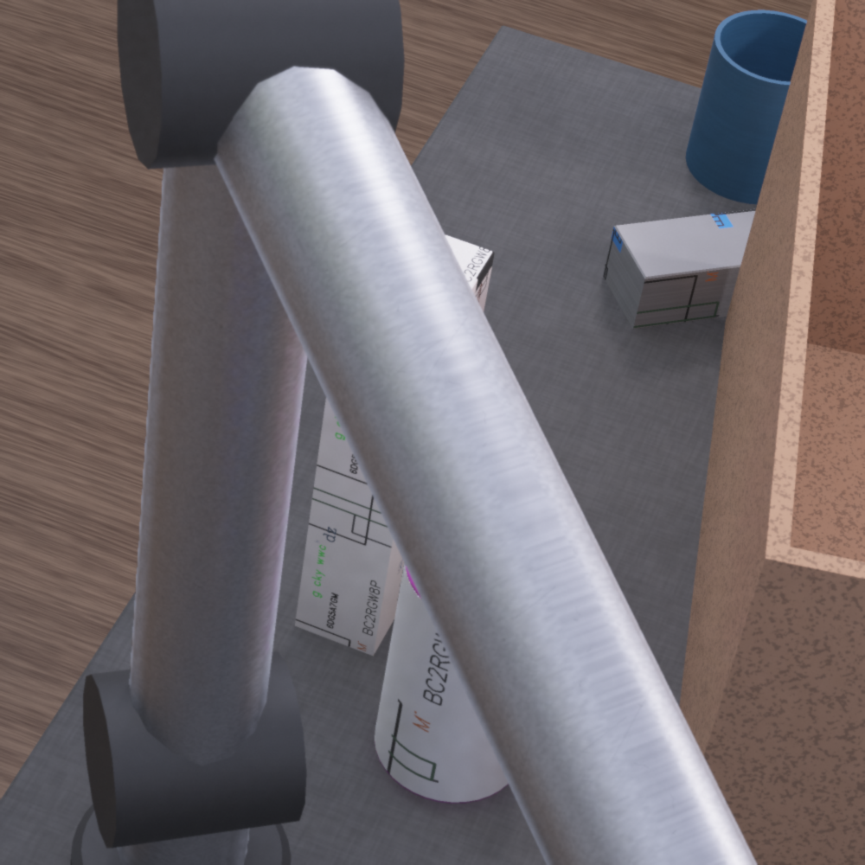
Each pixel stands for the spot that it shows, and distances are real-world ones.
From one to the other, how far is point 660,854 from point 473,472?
117mm

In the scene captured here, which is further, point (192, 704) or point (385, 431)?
point (192, 704)

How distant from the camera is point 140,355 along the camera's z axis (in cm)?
223.8

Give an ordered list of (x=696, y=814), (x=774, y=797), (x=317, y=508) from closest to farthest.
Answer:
(x=696, y=814), (x=774, y=797), (x=317, y=508)

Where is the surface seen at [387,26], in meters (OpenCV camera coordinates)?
(-0.013, -0.121, 0.776)

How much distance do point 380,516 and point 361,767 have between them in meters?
0.111

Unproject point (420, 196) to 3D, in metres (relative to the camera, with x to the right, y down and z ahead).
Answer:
(-0.003, -0.070, 0.771)

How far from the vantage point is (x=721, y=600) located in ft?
3.595

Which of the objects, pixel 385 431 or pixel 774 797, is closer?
pixel 385 431

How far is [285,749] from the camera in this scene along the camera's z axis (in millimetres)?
992

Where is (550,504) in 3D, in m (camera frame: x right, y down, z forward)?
(0.033, 0.020, 0.733)

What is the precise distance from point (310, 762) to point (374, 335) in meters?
0.438

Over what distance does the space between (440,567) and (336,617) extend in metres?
0.460

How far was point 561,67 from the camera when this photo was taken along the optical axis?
1554mm

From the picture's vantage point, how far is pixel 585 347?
1.371 metres

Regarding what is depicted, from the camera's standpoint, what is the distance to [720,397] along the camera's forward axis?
133.1 cm

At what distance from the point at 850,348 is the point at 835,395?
1.51 inches

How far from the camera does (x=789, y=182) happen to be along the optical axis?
1.184m

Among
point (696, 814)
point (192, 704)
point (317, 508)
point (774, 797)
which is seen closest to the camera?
point (696, 814)

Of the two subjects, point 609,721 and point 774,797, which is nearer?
point 609,721

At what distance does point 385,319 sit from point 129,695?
29.4cm

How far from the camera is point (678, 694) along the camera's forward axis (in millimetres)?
1202

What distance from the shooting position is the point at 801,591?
3.175ft
